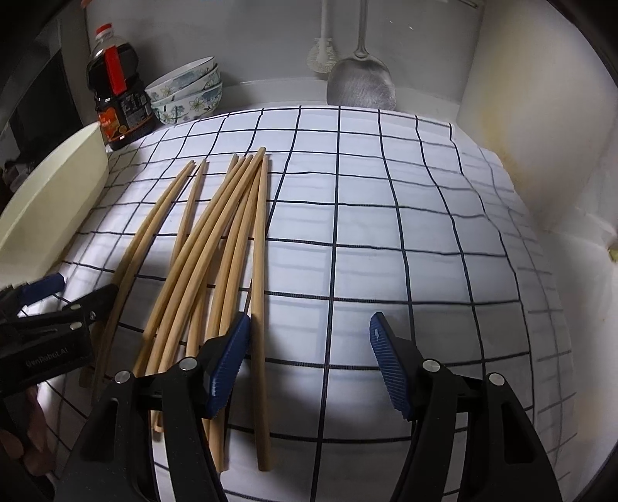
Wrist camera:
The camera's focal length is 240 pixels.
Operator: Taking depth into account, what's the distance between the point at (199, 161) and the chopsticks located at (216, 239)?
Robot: 134 mm
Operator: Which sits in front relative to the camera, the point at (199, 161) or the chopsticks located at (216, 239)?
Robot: the chopsticks located at (216, 239)
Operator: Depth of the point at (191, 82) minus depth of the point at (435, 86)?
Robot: -64 mm
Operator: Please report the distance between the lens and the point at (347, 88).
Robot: 239 mm
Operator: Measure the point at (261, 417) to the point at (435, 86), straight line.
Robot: 487 mm
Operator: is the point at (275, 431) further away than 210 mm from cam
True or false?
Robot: false
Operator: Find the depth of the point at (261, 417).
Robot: 95 mm
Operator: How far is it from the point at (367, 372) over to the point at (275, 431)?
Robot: 55 mm
